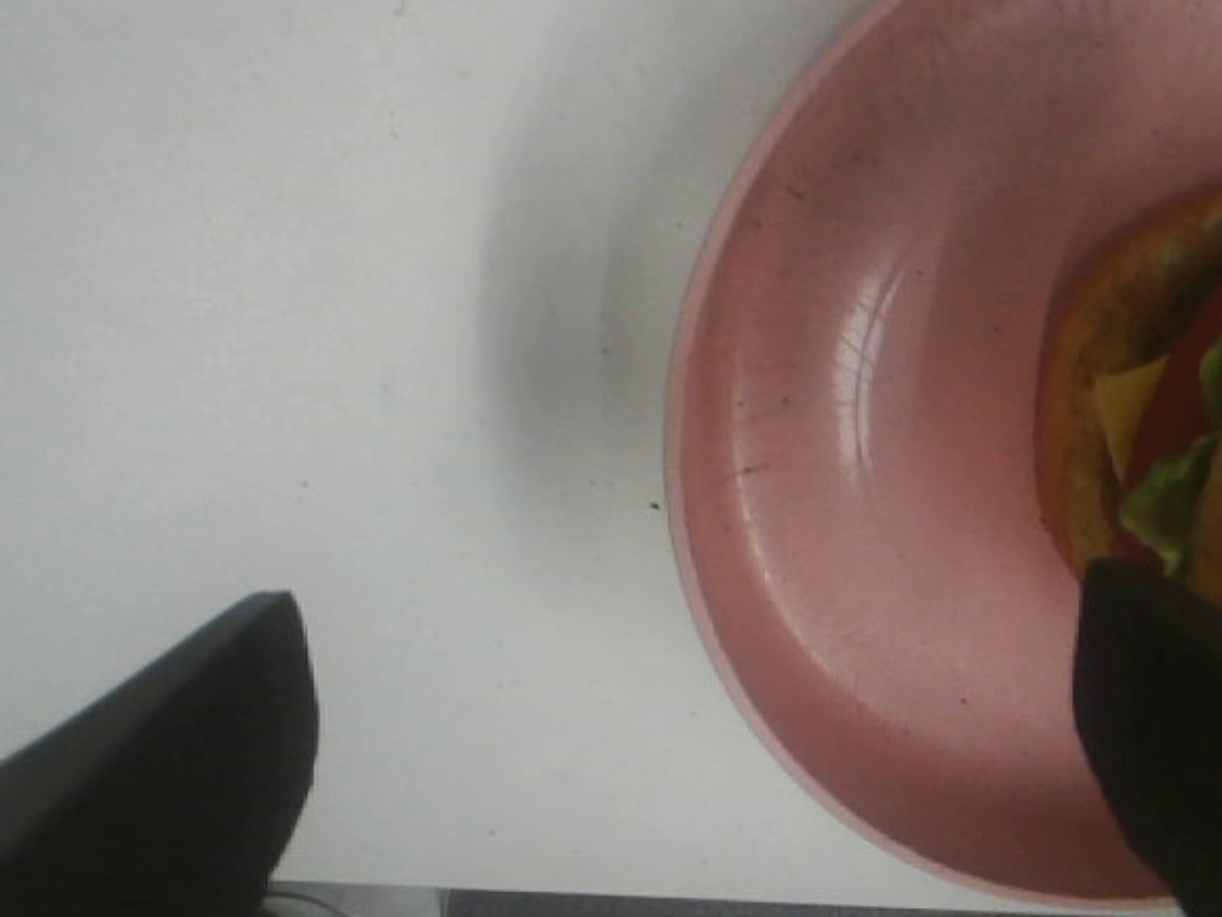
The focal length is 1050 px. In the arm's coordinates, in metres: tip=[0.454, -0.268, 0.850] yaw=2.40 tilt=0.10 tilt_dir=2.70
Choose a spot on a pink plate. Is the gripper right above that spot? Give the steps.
Pink plate: pixel (1079, 66)
Spot straight below the gripper: (621, 373)
Offset right in the picture ≈ 0.085 m
Offset up in the picture ≈ 0.060 m
Picture right, in the arm's axes = (cos(yaw), sin(yaw)) = (cos(2.40), sin(2.40)) = (-0.737, 0.675)
Picture up, in the arm's axes = (-sin(yaw), cos(yaw)) = (-0.675, -0.737)
Move = offset right · picture right + offset up · picture up = 0.085 · (-0.737, 0.675) + 0.060 · (-0.675, -0.737) = (-0.103, 0.013) m
Target = tip + move = (0.454, -0.268) + (-0.103, 0.013) = (0.351, -0.255) m
Length of the move = √((-0.103)² + 0.013²) = 0.104 m
Lined up (within 0.02 m)? 0.104 ≥ 0.02, so no
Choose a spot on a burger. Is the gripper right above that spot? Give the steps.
Burger: pixel (1191, 420)
Spot straight below the gripper: (621, 373)
Offset right in the picture ≈ 0.092 m
Offset up in the picture ≈ 0.006 m (as if seen from straight overhead; perspective puts the point's pixel below the landing spot)
Picture right, in the arm's axes = (cos(yaw), sin(yaw)) = (cos(2.40), sin(2.40)) = (-0.737, 0.675)
Picture up, in the arm's axes = (-sin(yaw), cos(yaw)) = (-0.675, -0.737)
Move = offset right · picture right + offset up · picture up = 0.092 · (-0.737, 0.675) + 0.006 · (-0.675, -0.737) = (-0.072, 0.058) m
Target = tip + move = (0.454, -0.268) + (-0.072, 0.058) = (0.382, -0.210) m
Length of the move = √((-0.072)² + 0.058²) = 0.092 m
Lined up (within 0.02 m)? 0.092 ≥ 0.02, so no
